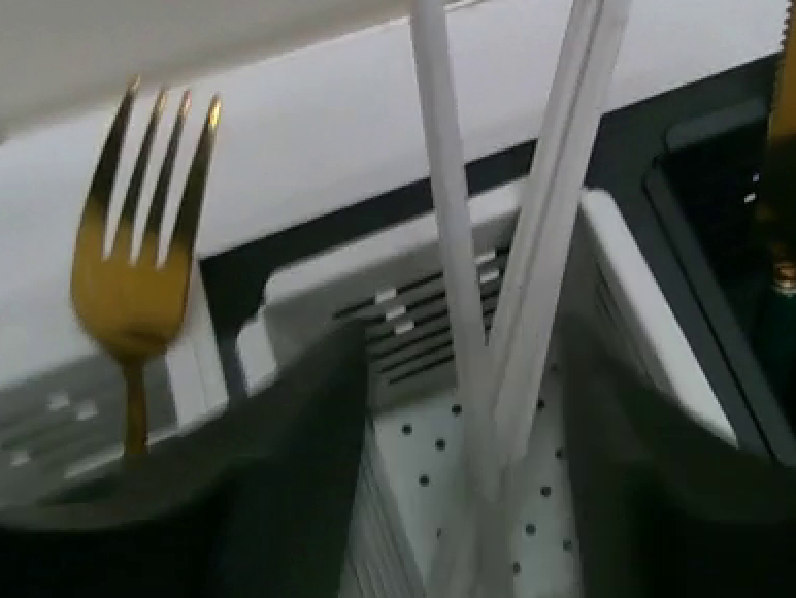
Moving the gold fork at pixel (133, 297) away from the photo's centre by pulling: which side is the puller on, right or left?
left
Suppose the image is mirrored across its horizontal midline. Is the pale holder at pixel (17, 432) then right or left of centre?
left
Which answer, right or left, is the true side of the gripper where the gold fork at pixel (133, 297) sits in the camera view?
left
